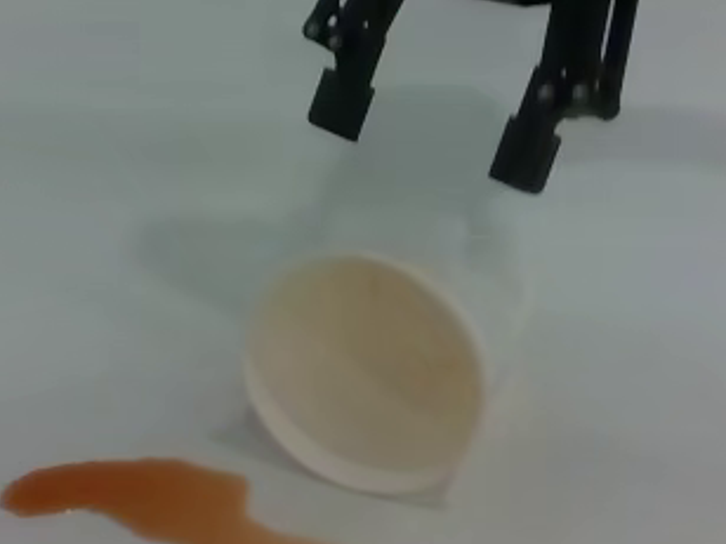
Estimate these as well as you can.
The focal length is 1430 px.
1. The spot at pixel column 647, row 184 or the spot at pixel column 665, row 377, farther from camera? Answer in a sentence.
I think the spot at pixel column 647, row 184.
2. The spot at pixel column 248, row 166 or the spot at pixel column 340, row 491, farther from camera? Answer in a sentence.
I think the spot at pixel column 248, row 166.
3. The spot at pixel column 123, row 196 or the spot at pixel column 404, row 93, farther from camera? Answer in a sentence.
I think the spot at pixel column 404, row 93.
4. Along the viewing direction, how far away is the spot at pixel column 658, row 166? Tell me briefly.
24.2 inches from the camera.
